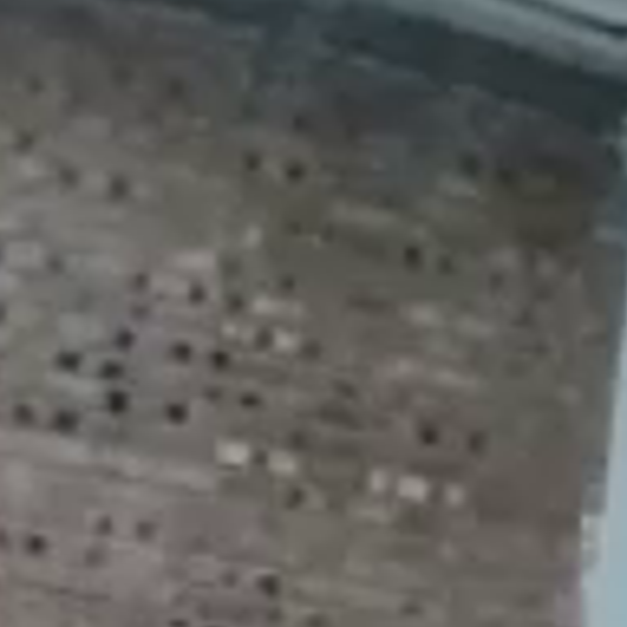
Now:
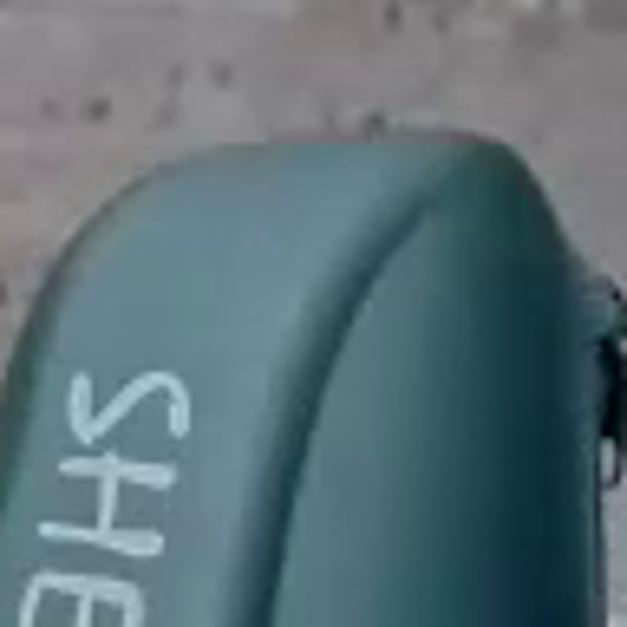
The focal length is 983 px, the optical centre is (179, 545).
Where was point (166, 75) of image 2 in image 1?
[97, 524]
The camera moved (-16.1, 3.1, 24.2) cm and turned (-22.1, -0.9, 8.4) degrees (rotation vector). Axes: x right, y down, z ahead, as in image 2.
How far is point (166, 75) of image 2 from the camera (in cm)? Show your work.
Match in image 1: (97, 524)
Lens distortion: too large to triangulate
Depth by eye ≈ 145.7 cm
